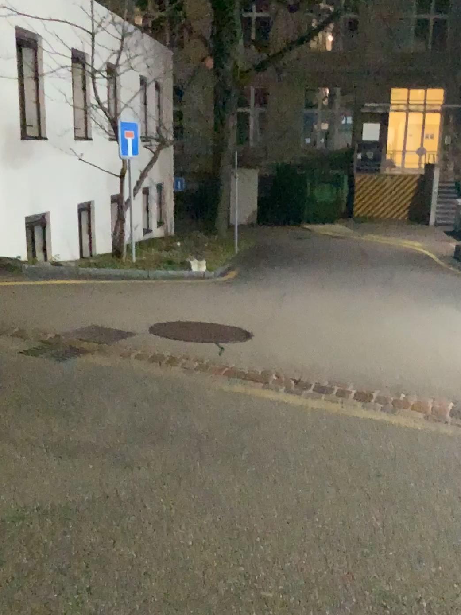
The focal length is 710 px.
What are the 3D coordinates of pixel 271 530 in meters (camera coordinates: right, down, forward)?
(0.18, 1.00, 3.16)

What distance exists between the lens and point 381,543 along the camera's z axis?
3.08 m

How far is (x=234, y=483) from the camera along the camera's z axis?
359 cm

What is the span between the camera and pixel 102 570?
2786mm

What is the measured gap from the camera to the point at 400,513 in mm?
3353

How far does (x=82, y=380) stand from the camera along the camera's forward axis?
198 inches

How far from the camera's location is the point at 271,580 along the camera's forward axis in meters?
2.78

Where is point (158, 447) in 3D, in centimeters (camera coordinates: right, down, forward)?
(-41, 79, 400)

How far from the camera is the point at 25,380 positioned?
4.95 meters

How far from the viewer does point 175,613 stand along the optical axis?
8.36 ft

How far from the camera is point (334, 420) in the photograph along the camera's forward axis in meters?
4.54

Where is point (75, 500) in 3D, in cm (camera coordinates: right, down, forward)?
(-72, 90, 332)
